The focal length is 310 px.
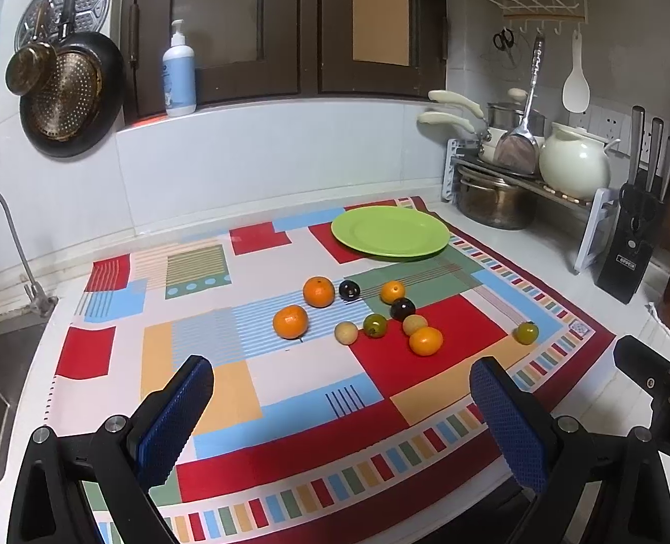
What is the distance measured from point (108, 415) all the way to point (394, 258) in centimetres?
46.5

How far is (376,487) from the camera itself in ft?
0.66

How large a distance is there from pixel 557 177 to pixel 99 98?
31.27 inches

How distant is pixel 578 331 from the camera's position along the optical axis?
33.5 centimetres

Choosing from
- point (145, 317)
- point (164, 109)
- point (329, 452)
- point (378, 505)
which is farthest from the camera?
point (164, 109)

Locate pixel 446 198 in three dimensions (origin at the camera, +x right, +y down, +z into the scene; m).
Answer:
(0.282, -0.187, 0.738)

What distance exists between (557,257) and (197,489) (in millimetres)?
684

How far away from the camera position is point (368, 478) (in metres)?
0.21

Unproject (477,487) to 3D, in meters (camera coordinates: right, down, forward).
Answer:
(0.115, 0.176, 0.190)

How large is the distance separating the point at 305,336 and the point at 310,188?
362mm

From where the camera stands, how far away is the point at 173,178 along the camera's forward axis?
49.6cm

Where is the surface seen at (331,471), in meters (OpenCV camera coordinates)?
(-0.004, 0.162, 0.216)

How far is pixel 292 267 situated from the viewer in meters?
0.49

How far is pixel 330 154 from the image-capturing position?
601 millimetres

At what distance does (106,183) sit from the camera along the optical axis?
0.44 metres

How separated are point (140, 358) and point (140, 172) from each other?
0.34 meters

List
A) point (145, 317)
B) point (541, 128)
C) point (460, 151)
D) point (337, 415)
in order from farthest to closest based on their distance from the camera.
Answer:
point (460, 151)
point (541, 128)
point (145, 317)
point (337, 415)

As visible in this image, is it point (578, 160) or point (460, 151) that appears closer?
point (578, 160)

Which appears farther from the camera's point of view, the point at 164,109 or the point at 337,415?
the point at 164,109

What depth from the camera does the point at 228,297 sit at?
0.42 meters

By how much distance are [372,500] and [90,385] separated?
32.7 centimetres

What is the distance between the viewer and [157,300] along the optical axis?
0.41m

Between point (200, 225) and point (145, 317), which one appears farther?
point (200, 225)
